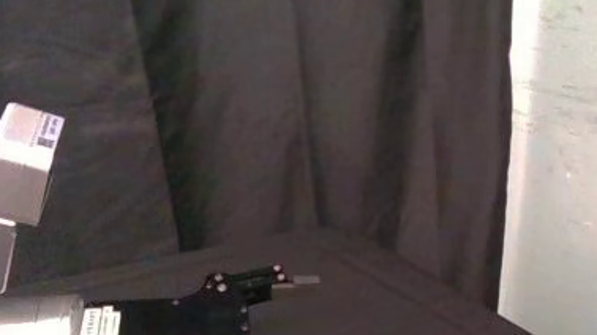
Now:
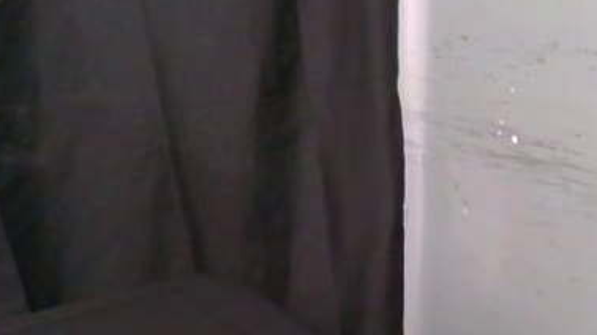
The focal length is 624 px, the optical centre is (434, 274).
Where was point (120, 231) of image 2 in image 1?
[257, 184]
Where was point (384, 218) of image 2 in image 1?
[490, 181]
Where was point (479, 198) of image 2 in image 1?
[584, 162]
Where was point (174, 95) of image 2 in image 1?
[311, 60]
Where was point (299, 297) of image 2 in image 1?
[406, 254]
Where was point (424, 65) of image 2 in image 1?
[535, 35]
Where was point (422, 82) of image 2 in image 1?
[532, 52]
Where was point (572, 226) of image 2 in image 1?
out of view
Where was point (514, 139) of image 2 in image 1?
out of view
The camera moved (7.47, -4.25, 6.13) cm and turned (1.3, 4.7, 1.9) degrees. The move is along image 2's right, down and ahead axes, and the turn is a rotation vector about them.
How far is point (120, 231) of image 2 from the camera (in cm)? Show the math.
Match in image 1: (257, 184)
Lens distortion: small
Corrected for the turn = (257, 184) rotated by (-1.3, -4.7, -1.9) degrees = (198, 203)
Shift in x = 198 - 120 = 78 px
Pixels from centre = 198 - 434 = -236 px
Depth = (focal length * move right - pixels from centre * move ahead) / shift = (624 * 7.47 - (-236) * 6.13) / 78 = (4661.28 - (-1446.68)) / 78 = 6107.96 / 78 = 78.3 cm
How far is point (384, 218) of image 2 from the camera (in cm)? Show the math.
Match in image 1: (490, 181)
Lens distortion: small
Corrected for the turn = (490, 181) rotated by (-1.3, -4.7, -1.9) degrees = (436, 195)
Shift in x = 436 - 384 = 52 px
Pixels from centre = 436 - 434 = 2 px
Depth = (focal length * move right - pixels from centre * move ahead) / shift = (624 * 7.47 - 2 * 6.13) / 52 = (4661.28 - 12.26) / 52 = 4649.02 / 52 = 89.4 cm
